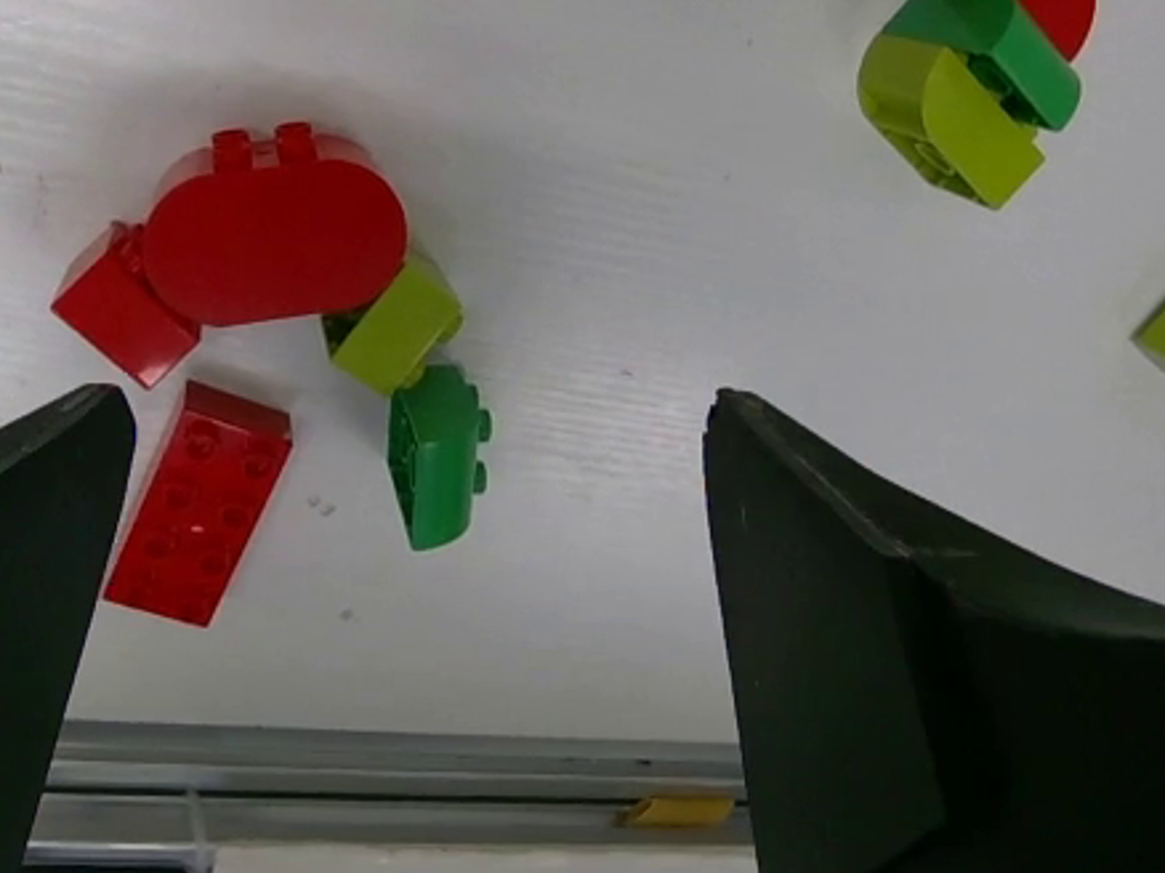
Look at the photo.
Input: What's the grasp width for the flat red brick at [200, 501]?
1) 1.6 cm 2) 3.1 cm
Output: 2
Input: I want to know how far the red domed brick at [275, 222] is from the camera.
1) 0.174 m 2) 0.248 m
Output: 2
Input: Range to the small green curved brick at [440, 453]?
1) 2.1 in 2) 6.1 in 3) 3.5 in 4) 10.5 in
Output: 4
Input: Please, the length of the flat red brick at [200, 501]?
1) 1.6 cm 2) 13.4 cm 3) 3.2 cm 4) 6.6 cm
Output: 4
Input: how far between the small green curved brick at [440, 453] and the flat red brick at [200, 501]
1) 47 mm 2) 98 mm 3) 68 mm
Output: 3
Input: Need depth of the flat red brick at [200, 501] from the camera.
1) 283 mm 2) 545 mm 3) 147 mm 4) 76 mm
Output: 1
